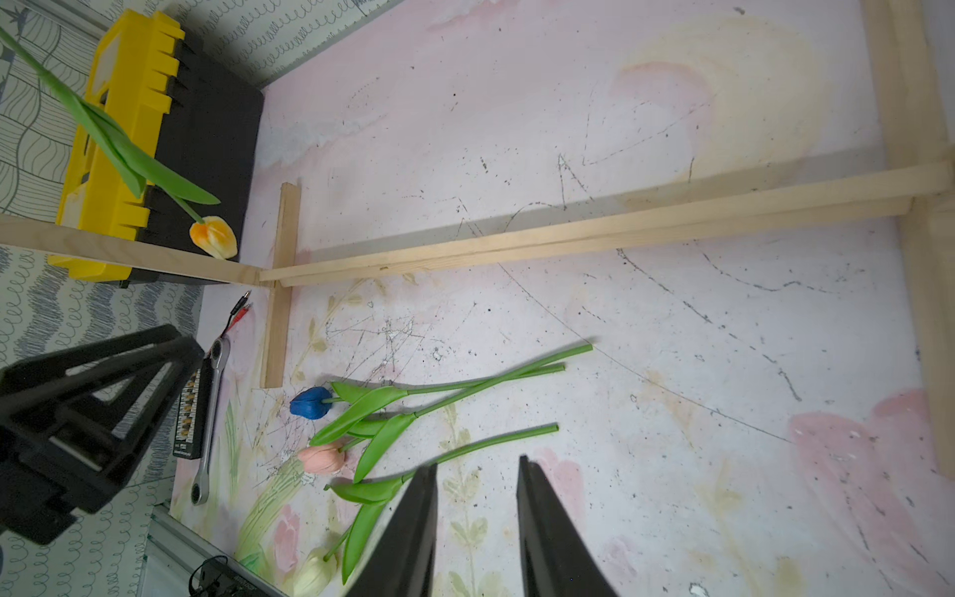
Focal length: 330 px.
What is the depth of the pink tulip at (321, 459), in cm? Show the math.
Actual size ≈ 4.3 cm
Opposite edges: (303, 463), (345, 456)
Size in pixels = √((345 − 303)² + (463 − 456)²) = 43 px
Distance from the camera = focal length × actual size / size in pixels = 330 × 4.3 / 43 = 33.0 cm
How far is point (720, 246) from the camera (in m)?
0.233
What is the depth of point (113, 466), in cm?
18.6
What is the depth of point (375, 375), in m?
0.374
